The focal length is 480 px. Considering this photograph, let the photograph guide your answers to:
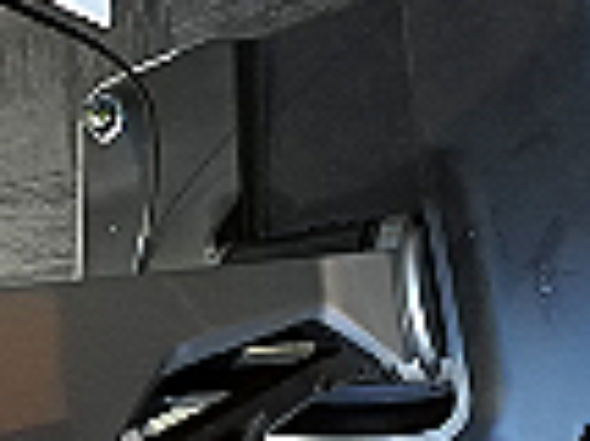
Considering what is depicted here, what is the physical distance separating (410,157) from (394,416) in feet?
0.756

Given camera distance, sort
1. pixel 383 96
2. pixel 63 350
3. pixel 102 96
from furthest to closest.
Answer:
pixel 102 96, pixel 383 96, pixel 63 350

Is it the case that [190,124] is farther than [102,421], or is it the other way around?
[190,124]

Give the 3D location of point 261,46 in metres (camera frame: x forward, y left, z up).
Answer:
(0.563, 0.037, 0.202)

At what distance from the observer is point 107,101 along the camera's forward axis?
0.588 m

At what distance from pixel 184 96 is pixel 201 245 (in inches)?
6.80

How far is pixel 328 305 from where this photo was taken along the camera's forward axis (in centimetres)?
24.8

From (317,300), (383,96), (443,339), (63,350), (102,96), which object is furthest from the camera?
(102,96)

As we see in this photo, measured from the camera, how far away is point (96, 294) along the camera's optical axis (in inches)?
5.27

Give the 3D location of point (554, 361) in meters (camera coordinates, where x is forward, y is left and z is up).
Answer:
(0.340, -0.192, -0.104)

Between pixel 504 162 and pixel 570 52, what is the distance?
4.03 inches

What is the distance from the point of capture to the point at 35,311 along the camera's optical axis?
4.71 inches

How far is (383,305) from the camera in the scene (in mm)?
293

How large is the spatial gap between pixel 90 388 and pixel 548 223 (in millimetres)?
339

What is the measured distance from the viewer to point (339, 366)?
0.870ft

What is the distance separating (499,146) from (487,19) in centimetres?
11.6

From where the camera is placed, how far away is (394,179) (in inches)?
17.54

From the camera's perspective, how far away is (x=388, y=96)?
1.541 feet

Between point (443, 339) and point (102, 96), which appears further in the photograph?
point (102, 96)

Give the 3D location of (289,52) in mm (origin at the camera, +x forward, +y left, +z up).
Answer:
(546, 5, 191)

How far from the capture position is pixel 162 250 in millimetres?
529

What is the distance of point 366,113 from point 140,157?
0.866ft

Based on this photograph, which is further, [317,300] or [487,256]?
[487,256]
